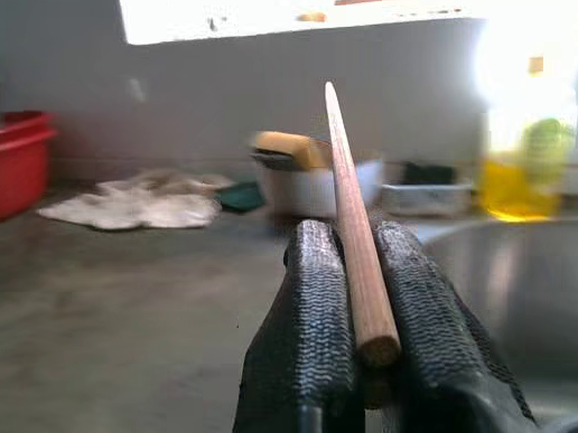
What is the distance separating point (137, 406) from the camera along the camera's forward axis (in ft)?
0.777

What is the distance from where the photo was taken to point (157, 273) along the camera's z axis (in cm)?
38.5

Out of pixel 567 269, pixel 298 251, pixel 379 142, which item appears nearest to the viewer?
pixel 298 251

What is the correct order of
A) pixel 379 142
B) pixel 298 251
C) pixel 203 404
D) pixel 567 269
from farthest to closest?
pixel 379 142 → pixel 567 269 → pixel 203 404 → pixel 298 251

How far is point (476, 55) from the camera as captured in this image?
45.0 cm

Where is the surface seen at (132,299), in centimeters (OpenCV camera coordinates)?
(-11.5, 6.1, 34.5)

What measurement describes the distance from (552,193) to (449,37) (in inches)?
7.37

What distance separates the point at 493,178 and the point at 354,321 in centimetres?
41.6

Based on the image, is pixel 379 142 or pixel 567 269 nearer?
pixel 567 269

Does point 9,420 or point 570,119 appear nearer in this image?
point 9,420

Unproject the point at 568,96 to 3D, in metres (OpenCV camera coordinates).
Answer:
(0.278, -0.119, 0.434)

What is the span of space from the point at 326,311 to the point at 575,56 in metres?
0.479

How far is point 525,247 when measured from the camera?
427 mm

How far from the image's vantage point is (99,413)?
23.5 cm

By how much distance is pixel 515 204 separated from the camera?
427 mm

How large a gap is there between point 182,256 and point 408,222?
8.45 inches

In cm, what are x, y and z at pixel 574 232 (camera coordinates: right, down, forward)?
(27.1, 1.5, 42.0)

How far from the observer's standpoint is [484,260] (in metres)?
0.421

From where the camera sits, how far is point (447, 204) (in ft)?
1.435

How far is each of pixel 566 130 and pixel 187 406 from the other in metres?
0.384

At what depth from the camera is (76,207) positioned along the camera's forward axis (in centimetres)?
56.8

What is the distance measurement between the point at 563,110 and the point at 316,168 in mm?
231

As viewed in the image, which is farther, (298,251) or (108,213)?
(108,213)
